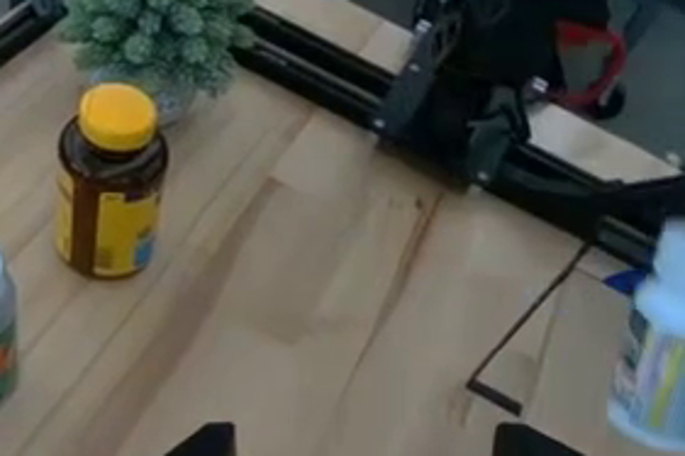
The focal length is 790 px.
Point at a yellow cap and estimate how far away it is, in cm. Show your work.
Location: (118, 115)
Edges: (79, 117), (154, 117)
Size in the image = 154 - 79 = 75 px
Physical size ≈ 4.6 cm
Depth = focal length * physical size / size in the image = 790 * 4.6 / 75 = 48.5 cm
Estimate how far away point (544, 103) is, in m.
0.868
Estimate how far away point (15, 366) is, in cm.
50.1
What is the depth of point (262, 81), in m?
0.763
